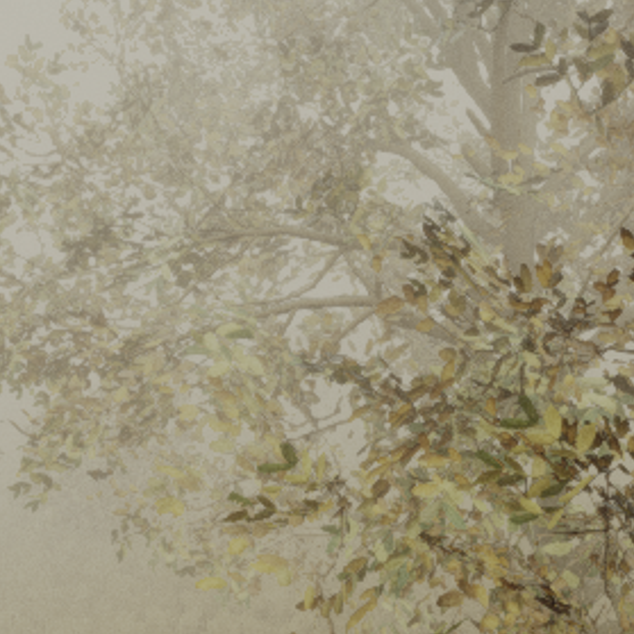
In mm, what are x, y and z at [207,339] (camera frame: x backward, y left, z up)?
(-4128, 600, -93)

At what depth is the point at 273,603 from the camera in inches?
583

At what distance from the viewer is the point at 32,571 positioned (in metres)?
16.8

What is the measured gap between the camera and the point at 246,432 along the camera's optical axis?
1065 inches

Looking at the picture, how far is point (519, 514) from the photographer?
12.0 feet

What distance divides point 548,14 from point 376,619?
10.5m

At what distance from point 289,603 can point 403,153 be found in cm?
937

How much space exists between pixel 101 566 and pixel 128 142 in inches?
450

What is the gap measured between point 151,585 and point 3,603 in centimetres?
289

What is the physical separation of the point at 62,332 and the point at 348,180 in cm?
319

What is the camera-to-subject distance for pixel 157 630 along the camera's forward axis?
1320 centimetres

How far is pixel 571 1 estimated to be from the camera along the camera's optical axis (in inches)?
311

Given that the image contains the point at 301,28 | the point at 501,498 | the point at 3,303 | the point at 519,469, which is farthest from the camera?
the point at 301,28

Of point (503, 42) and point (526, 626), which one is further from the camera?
point (503, 42)

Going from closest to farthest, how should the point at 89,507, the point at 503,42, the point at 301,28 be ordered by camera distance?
the point at 503,42
the point at 301,28
the point at 89,507

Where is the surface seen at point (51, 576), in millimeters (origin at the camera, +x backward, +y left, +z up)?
(-17074, 5800, -5507)

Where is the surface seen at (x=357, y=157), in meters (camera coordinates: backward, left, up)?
(-8.74, -0.52, 2.01)

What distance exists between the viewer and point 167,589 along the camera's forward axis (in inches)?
597

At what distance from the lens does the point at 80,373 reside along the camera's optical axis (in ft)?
24.6

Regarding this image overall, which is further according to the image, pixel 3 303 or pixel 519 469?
pixel 3 303

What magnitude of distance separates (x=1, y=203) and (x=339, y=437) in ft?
65.7

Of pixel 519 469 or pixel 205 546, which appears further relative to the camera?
pixel 205 546

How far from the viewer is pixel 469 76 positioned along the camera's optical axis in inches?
319
